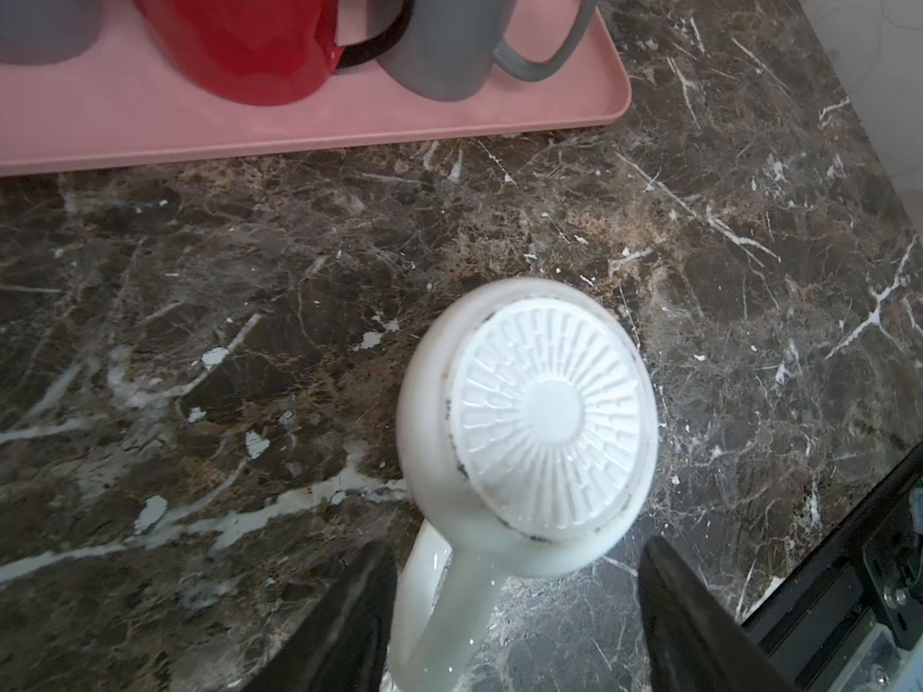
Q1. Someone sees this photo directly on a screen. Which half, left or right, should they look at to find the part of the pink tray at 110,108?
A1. Left

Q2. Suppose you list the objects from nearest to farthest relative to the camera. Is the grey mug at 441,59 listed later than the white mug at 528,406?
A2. Yes

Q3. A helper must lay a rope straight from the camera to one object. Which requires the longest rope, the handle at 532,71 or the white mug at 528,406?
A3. The handle

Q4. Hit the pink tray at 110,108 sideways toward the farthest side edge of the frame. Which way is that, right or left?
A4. Right

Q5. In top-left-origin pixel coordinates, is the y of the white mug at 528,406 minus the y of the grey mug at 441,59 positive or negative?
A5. Positive

